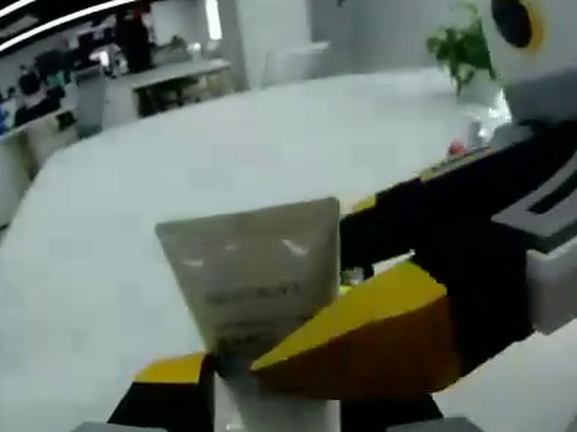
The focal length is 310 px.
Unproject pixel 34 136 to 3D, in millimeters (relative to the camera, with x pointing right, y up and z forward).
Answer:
(-2169, 694, 1946)

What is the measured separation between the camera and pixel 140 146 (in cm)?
70.6

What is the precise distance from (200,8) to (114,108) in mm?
3679

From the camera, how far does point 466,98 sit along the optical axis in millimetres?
844

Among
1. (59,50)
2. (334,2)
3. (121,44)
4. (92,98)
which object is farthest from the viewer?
(59,50)

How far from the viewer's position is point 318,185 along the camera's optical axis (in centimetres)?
46.9

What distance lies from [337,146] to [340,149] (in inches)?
0.57

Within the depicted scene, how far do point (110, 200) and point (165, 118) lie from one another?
49.1cm

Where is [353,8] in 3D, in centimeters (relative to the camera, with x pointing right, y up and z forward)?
(74.3, 223.8, 276.9)

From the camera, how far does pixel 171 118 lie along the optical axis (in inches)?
34.90

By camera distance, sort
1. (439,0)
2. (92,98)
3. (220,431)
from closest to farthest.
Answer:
(220,431) < (92,98) < (439,0)

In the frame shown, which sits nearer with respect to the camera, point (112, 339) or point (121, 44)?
point (112, 339)

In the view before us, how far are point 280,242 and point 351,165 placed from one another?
44.9cm

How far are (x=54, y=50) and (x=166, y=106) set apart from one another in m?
2.838

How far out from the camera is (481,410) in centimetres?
17.5

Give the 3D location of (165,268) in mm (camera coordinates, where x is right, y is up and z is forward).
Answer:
(-144, -62, 343)

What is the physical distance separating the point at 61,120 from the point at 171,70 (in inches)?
43.59

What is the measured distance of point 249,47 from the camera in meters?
2.524

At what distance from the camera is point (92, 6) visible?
11.517 ft

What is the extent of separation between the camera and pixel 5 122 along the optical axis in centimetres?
154.5

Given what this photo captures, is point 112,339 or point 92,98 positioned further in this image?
point 92,98

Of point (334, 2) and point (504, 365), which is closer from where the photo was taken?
point (504, 365)

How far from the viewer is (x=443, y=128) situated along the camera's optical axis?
2.125 ft
